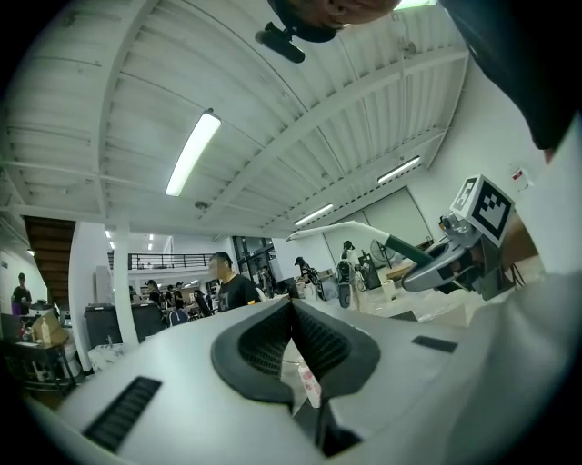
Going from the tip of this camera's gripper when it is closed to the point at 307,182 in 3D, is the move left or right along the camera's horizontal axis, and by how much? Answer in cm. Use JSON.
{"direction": "right", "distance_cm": 33.2}

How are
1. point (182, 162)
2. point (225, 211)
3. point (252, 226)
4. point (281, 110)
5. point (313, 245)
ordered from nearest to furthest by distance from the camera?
point (182, 162)
point (281, 110)
point (225, 211)
point (252, 226)
point (313, 245)

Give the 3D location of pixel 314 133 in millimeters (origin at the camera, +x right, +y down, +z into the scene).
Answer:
(310, -1364, 1627)

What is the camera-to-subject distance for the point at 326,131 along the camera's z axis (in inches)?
65.00

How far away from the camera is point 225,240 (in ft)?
22.278

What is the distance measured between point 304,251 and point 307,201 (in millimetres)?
2073

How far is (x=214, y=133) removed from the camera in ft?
3.203

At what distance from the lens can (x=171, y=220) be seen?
2.058 metres

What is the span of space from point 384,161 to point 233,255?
7023 millimetres

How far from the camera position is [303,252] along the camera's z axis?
16.109 feet

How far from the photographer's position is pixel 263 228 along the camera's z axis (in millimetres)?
4116

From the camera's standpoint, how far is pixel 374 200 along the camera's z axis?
4.067 m

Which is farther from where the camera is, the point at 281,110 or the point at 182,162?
the point at 281,110

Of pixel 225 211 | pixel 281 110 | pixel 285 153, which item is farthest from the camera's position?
pixel 225 211

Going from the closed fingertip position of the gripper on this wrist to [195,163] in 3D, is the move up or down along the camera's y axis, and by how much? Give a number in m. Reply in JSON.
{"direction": "up", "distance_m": 0.776}

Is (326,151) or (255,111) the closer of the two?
(255,111)

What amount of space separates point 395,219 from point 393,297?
2662 mm

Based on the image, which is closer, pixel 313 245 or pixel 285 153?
pixel 285 153

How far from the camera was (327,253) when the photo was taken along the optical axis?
4572 mm

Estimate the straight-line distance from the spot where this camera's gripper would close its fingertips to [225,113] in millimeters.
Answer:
1708

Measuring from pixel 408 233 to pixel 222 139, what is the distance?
529.5 centimetres

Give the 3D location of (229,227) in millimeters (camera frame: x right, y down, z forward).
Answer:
(-1490, -118, 3142)

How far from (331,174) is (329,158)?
0.540 metres

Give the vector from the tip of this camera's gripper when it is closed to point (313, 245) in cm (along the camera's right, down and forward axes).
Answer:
(76.3, 41.9, 469.2)

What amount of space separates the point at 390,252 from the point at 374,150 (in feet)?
9.855

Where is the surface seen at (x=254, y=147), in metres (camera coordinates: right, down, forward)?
(-0.485, -1.107, 1.589)

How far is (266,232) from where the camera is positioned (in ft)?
13.658
